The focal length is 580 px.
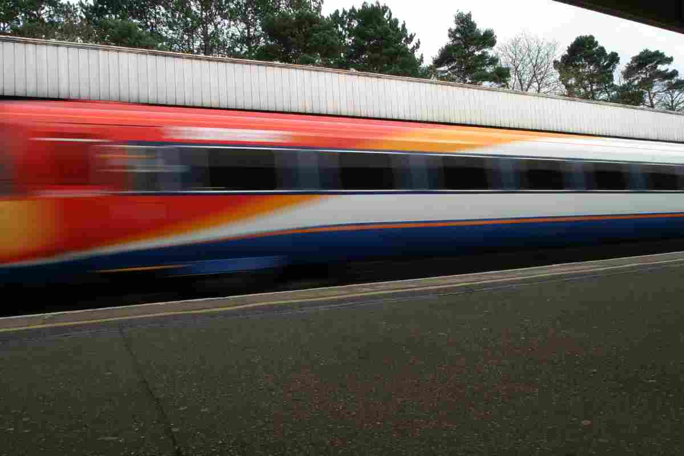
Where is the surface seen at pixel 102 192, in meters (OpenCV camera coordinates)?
(-3.11, -0.46, 7.47)

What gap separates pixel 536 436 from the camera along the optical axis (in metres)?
2.86

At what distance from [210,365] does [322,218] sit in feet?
15.8

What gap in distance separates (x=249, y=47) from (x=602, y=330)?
133 feet

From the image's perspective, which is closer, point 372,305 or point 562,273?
point 372,305

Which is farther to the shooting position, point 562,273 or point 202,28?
point 202,28

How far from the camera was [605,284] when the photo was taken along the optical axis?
24.2ft

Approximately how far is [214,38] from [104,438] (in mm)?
41488

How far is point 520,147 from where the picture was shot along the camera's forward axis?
10859 millimetres

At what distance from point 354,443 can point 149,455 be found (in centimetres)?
98

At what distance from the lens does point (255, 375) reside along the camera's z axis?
3934 millimetres

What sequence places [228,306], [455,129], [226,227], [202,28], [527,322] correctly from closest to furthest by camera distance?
[527,322], [228,306], [226,227], [455,129], [202,28]

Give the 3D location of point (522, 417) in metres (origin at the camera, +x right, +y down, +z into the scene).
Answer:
(0.97, 1.02, 3.10)

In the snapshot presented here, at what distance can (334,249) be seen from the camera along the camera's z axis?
882 cm

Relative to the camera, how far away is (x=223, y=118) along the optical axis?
838 cm

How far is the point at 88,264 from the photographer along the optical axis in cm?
740

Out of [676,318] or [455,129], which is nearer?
[676,318]

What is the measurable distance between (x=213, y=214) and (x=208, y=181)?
0.47 metres

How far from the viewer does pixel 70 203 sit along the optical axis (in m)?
7.29

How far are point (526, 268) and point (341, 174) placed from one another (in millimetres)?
3416

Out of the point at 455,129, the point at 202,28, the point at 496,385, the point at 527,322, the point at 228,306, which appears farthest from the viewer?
the point at 202,28

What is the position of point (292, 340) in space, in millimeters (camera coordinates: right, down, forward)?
(-419, 945, 4836)

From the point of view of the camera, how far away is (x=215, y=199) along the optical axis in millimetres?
8062
